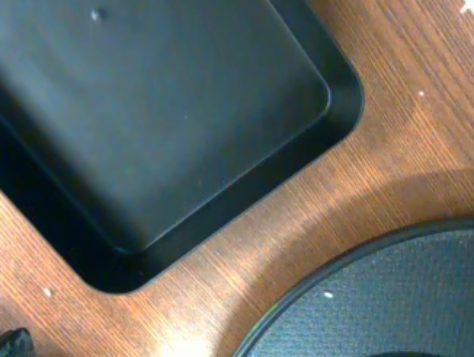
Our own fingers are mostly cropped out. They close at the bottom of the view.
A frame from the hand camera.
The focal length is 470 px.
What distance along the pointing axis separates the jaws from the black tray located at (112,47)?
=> 214 mm
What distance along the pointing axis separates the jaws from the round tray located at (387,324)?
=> 181 mm
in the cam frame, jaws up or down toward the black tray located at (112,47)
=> up
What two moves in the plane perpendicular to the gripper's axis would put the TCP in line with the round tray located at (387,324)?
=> right by 81 mm and down by 159 mm
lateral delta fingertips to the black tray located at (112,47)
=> left by 93 mm
